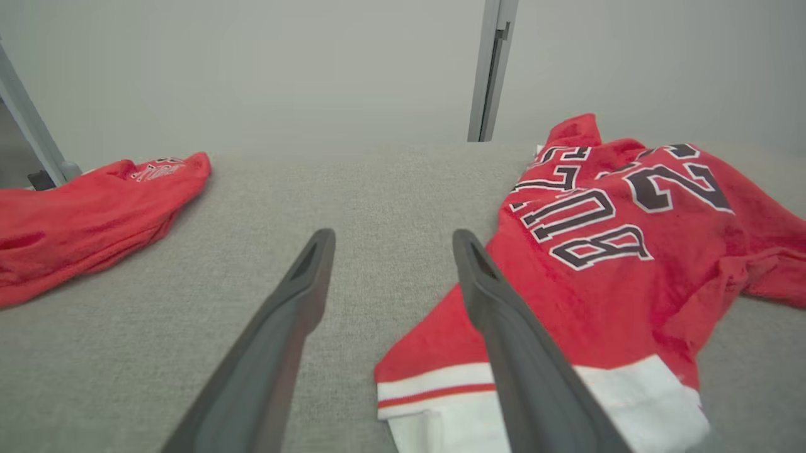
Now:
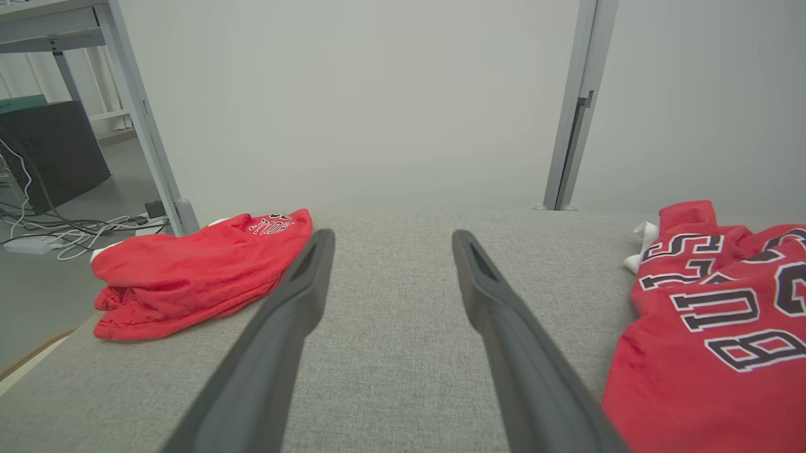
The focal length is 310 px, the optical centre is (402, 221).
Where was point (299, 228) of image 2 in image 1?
[192, 172]
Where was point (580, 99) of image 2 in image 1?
[498, 31]
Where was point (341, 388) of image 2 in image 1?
[236, 324]
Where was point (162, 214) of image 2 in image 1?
[50, 185]
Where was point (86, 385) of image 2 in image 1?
out of view
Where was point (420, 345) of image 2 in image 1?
hidden
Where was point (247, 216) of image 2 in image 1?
[128, 163]
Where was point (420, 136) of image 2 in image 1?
[337, 72]
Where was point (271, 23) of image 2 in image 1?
out of view
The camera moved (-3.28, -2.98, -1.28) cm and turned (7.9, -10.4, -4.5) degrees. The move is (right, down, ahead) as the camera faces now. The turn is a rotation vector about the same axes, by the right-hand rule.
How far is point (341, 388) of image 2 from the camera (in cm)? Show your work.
Same point in image 1: (236, 324)
Lens distortion: small
With the camera's turn undone = (236, 324) rotated by (-7.9, 10.4, 4.5) degrees = (287, 352)
Parallax in x = 287 - 341 = -54 px
Pixels from centre = 287 - 402 = -115 px
Depth = (focal length × move right - pixels from centre × move ahead) / parallax = (310 × (-3.28) - (-115) × (-1.28)) / (-54) = (-1016.8 - 147.2) / (-54) = -1164 / (-54) = 21.6 cm
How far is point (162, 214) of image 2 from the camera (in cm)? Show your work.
Same point in image 1: (50, 185)
Lens distortion: too large to triangulate
Depth by eye ≈ 121.6 cm
